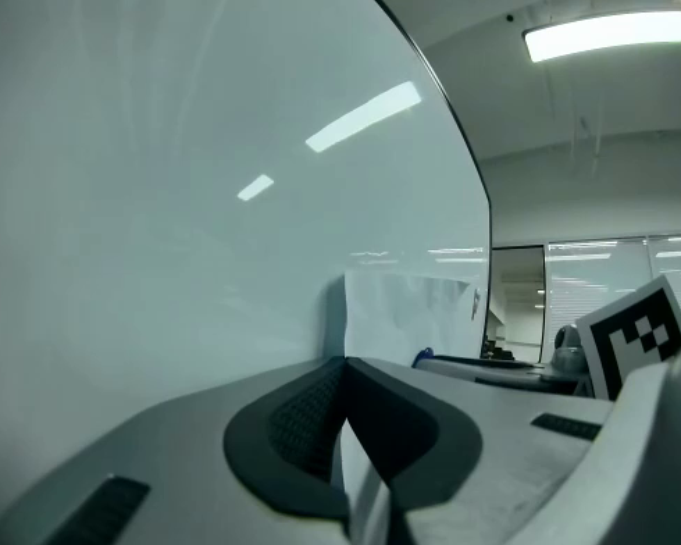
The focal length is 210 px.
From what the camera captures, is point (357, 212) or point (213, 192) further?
point (357, 212)

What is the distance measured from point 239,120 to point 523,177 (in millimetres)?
3093

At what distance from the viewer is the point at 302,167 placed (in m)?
0.091

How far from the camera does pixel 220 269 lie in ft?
0.228

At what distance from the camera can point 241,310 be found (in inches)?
2.96

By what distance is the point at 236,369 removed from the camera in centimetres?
7.4

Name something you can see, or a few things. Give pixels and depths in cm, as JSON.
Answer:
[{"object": "paper", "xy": [409, 310], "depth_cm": 16.0}]

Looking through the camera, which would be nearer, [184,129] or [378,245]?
[184,129]

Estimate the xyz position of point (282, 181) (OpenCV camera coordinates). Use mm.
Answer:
(-25, -40, 85)

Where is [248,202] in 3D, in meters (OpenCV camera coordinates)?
(-0.036, -0.027, 0.075)

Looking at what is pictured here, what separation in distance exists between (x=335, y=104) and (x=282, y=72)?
37mm

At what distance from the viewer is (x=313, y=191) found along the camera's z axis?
9.6cm

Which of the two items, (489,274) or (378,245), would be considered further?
(489,274)

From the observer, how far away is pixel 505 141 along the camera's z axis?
5.867ft

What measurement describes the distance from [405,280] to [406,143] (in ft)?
0.397

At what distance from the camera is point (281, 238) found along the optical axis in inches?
3.38

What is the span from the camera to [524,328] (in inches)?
91.17

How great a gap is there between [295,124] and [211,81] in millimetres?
43
